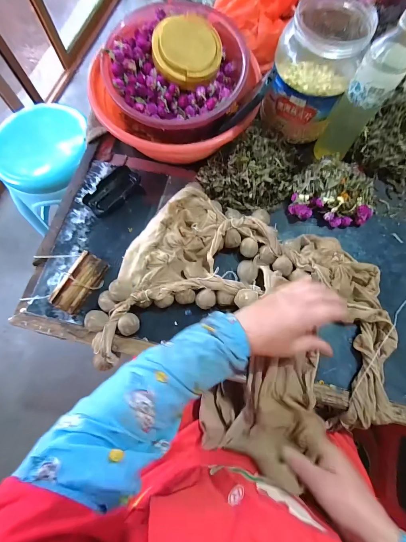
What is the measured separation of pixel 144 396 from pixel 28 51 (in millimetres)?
2570

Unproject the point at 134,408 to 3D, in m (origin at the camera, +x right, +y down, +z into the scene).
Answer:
(-0.070, 0.140, 0.263)

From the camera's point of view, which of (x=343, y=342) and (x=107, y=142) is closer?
(x=343, y=342)

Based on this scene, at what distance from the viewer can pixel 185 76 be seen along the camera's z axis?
1.446 ft

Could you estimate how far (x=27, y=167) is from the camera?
752 mm

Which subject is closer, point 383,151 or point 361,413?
point 361,413

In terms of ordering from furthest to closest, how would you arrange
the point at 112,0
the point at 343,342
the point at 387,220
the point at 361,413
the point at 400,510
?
the point at 112,0, the point at 400,510, the point at 387,220, the point at 343,342, the point at 361,413

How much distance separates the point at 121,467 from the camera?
0.790 feet

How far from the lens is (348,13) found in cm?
42.3

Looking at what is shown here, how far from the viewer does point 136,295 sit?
383mm

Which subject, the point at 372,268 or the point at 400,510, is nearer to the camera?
the point at 372,268

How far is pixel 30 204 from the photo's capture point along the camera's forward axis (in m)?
0.78

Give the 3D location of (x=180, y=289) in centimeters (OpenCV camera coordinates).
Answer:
(-3.5, 2.8, 39.4)

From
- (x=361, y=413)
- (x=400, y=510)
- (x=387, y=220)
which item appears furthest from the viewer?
(x=400, y=510)

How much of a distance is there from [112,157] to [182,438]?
0.53 metres

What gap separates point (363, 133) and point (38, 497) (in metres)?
0.67

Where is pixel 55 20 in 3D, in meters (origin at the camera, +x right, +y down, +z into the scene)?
(-1.134, -1.923, 1.984)

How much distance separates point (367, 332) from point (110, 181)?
508mm

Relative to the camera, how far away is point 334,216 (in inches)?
18.16

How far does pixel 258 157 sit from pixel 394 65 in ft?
0.68

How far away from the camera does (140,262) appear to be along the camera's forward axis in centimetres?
40.7

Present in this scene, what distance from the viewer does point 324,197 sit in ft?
1.48

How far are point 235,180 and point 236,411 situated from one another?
1.292 feet
